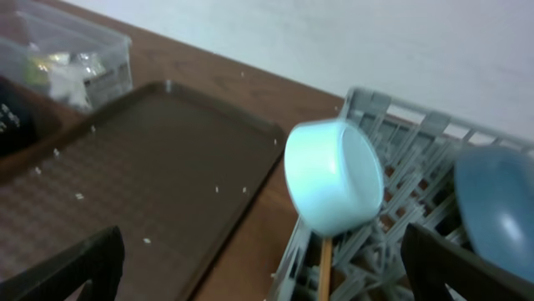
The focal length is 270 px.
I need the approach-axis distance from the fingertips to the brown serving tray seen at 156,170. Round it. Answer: 27 centimeters or so.
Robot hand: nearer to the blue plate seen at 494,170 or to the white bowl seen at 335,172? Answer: Closer one's the white bowl.
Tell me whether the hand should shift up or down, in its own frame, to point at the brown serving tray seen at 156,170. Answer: Move the gripper down.
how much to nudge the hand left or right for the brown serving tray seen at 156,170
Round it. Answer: Around 16 centimeters left.
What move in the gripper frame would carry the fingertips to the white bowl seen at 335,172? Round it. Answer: The gripper should go 6 centimeters right, 4 centimeters down and 13 centimeters forward.
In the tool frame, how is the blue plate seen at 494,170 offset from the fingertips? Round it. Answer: In the end effector's own frame, reaching the blue plate seen at 494,170 takes a move of 24 centimeters right, 7 centimeters down and 18 centimeters forward.
